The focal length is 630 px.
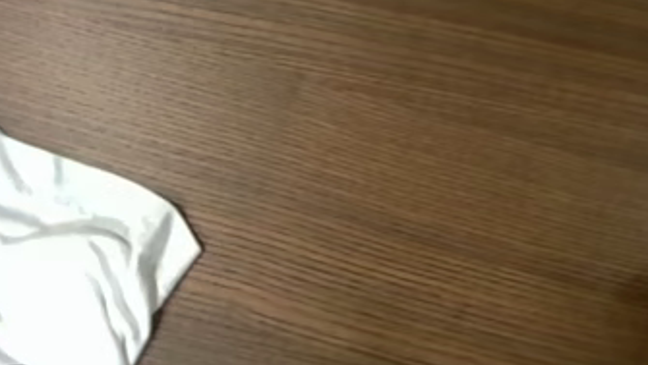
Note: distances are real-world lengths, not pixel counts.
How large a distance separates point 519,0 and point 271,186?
0.408 feet

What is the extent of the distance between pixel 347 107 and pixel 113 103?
9.3 centimetres

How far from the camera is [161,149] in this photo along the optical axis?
25.1 centimetres

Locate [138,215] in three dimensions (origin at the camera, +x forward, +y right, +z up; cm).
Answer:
(24.6, -7.2, -1.3)

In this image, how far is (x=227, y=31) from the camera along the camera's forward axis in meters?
0.251

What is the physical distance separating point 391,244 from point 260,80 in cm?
8.3

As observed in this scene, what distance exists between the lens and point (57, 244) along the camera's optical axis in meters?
0.243

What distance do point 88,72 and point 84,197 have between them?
0.164ft

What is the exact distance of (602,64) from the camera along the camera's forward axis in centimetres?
24.8

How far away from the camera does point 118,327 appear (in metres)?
0.243

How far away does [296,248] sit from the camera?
0.249 metres

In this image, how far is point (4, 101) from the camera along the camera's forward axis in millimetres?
253

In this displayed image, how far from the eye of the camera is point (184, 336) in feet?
0.818

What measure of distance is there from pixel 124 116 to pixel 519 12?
0.163 meters

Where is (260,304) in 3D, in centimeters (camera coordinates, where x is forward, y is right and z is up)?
(24.9, -2.5, -4.8)

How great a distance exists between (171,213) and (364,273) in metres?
0.079

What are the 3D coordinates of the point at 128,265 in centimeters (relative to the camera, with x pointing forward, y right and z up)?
(24.2, -7.4, -3.2)

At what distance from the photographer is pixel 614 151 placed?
0.247 meters
